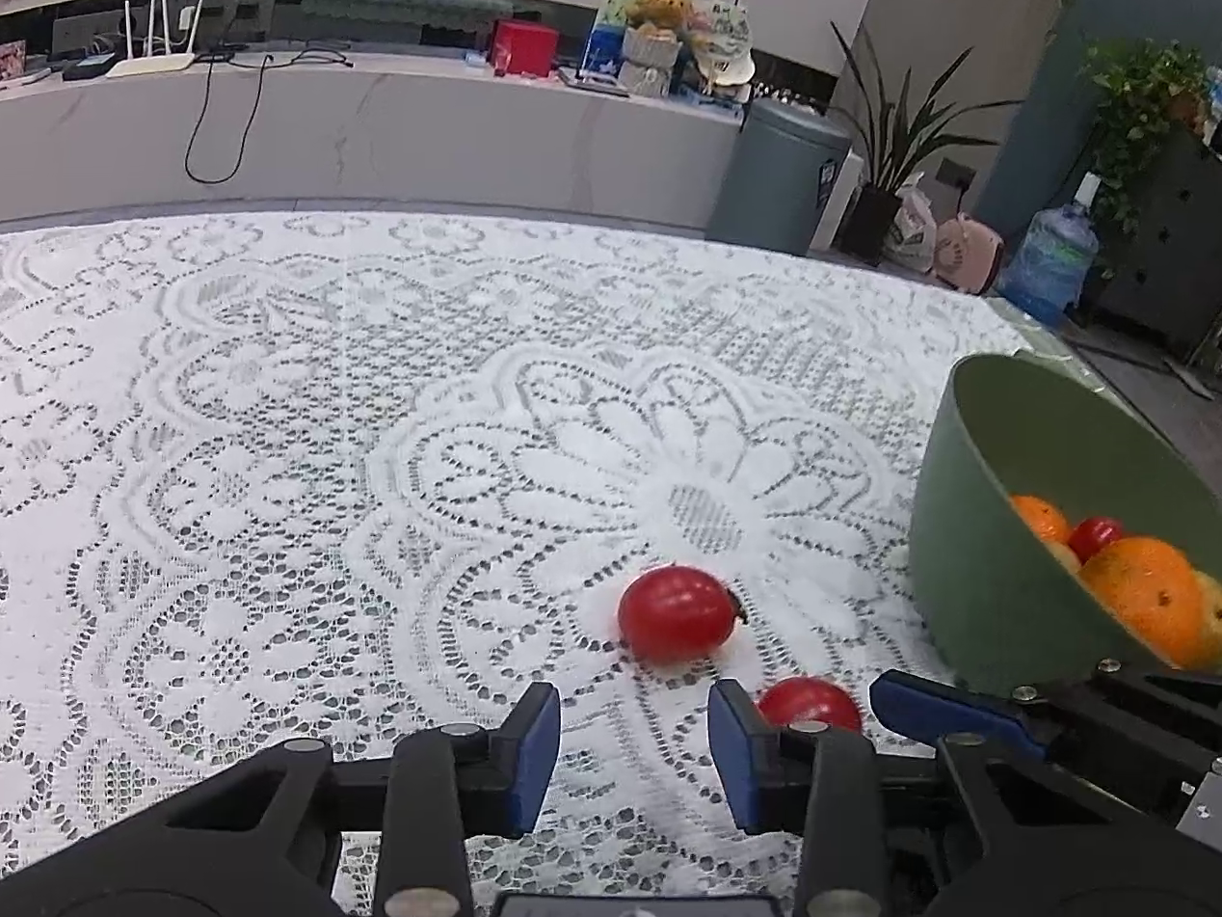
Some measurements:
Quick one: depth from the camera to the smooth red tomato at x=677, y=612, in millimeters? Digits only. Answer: 213
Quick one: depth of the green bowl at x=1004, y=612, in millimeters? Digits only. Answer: 206
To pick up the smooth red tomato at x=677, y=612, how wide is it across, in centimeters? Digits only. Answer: 3.4
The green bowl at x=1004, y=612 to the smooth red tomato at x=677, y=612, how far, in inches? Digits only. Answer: 4.1
